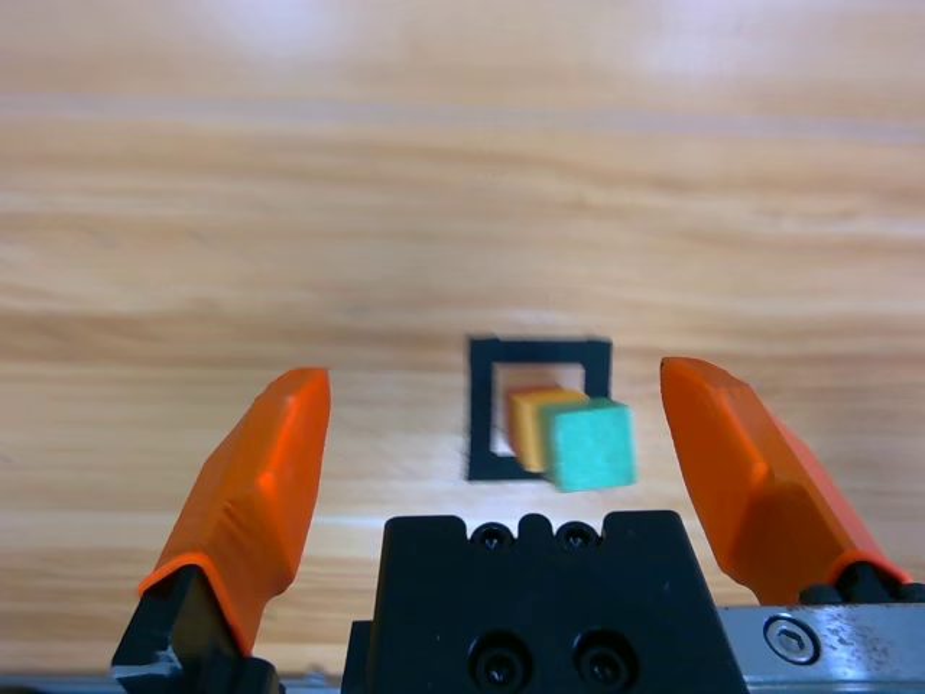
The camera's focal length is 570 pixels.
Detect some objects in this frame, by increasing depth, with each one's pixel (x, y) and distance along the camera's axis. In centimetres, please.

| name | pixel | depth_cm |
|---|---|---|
| green cube | [588, 444] | 30.1 |
| yellow cube | [526, 438] | 32.8 |
| black square frame | [593, 354] | 37.7 |

